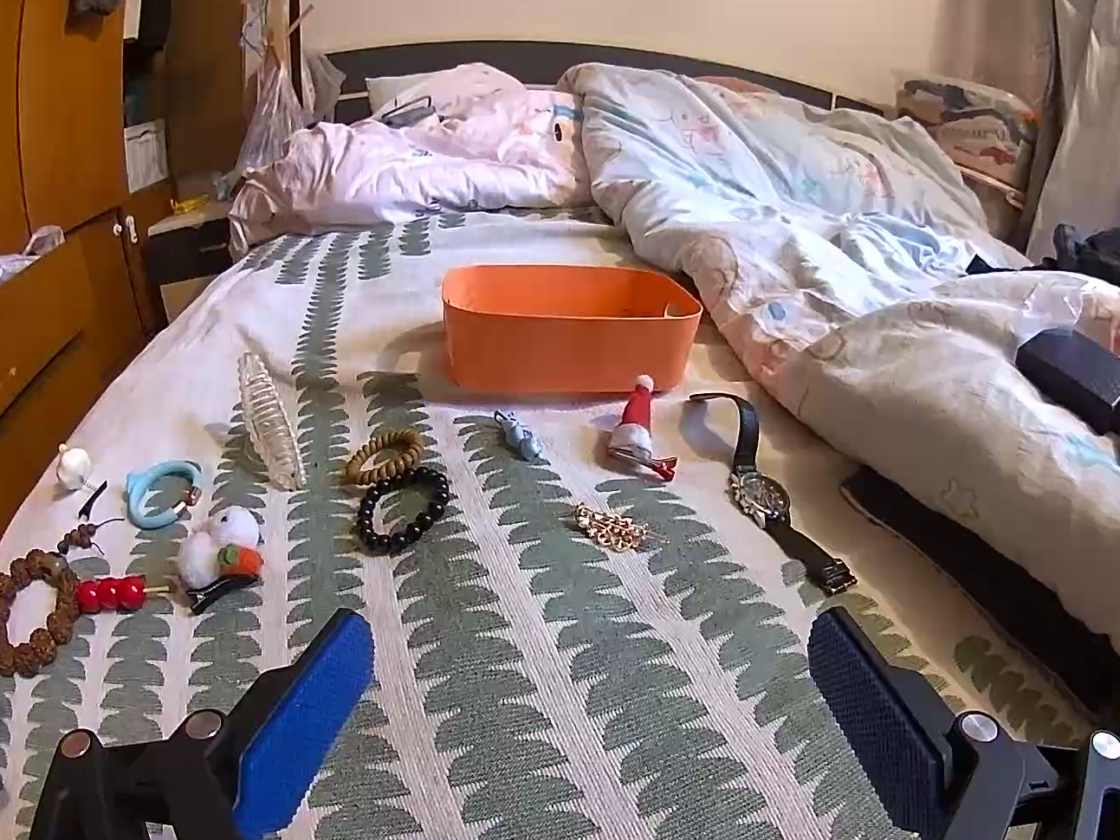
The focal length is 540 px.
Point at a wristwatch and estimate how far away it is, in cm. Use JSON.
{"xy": [760, 495], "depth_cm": 33.8}
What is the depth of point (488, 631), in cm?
23.2
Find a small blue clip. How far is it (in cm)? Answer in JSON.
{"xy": [514, 433], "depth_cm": 34.5}
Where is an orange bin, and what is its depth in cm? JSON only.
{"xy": [529, 327], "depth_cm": 36.2}
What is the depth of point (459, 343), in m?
0.38
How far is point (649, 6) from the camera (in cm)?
129.5
